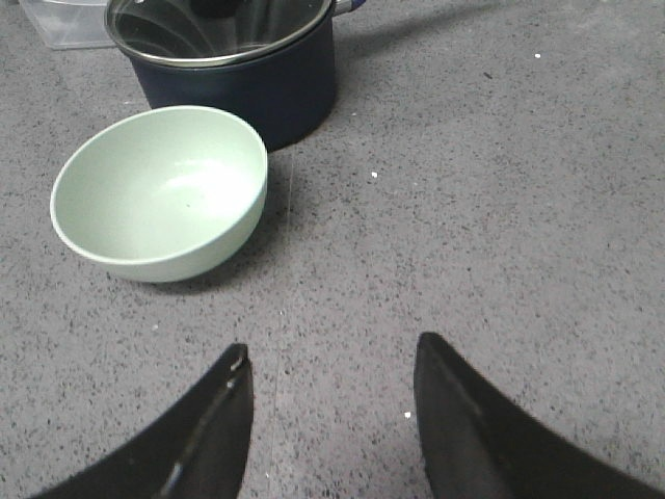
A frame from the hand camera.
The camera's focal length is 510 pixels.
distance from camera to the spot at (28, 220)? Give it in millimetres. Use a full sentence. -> The scene depth at the spot at (28, 220) is 384 millimetres.
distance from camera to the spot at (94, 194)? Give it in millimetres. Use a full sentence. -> The scene depth at the spot at (94, 194) is 347 millimetres.
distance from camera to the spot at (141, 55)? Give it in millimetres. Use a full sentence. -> The scene depth at the spot at (141, 55) is 345 millimetres.
